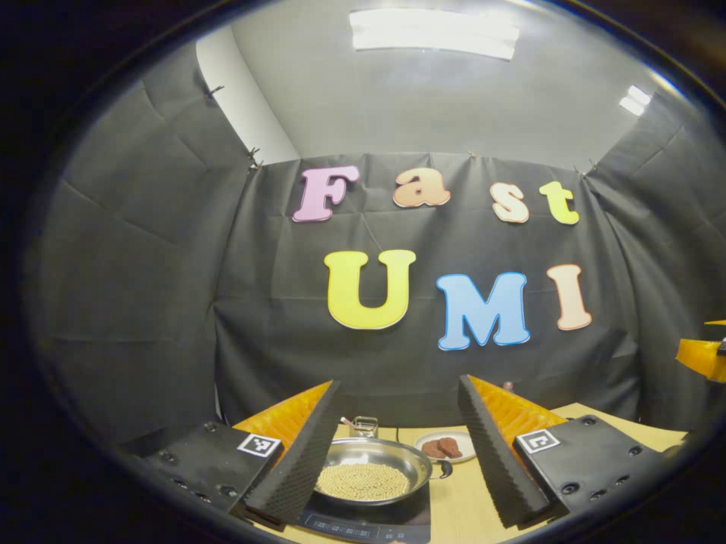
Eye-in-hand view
When the spot at (311, 211) and the spot at (518, 116) are compared by camera distance, the farther is the spot at (518, 116).
As the crow flies, the spot at (402, 342) to the spot at (491, 357) is 34 cm.
The picture puts the spot at (308, 315) at a depth of 91 cm.
